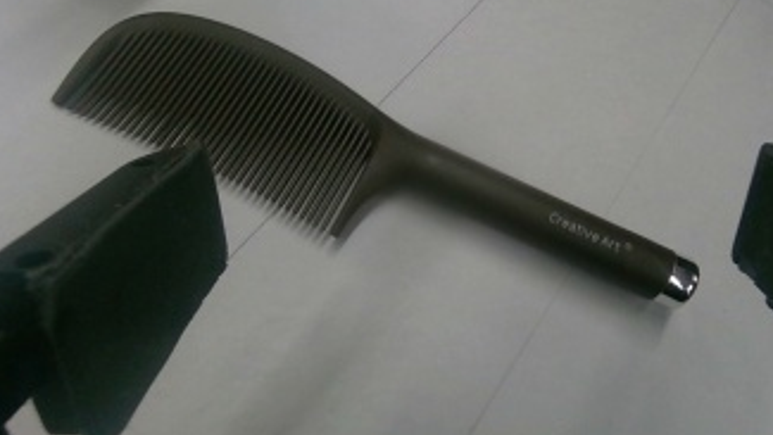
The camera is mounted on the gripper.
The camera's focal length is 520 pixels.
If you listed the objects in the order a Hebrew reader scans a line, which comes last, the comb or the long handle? The comb.
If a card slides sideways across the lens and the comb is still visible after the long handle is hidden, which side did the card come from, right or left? Right.
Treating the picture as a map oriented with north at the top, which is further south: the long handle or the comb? The long handle.
